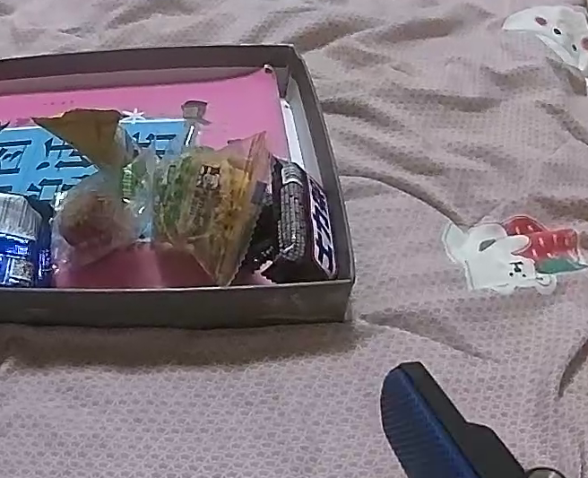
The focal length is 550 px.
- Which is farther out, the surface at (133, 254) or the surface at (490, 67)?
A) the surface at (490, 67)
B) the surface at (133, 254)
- A
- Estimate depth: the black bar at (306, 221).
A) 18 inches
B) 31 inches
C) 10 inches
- C
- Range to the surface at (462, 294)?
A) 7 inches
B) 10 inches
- B
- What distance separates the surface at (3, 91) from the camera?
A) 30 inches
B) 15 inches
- B
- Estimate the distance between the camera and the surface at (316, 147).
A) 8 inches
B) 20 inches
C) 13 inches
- C
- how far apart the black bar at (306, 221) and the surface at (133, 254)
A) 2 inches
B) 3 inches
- B
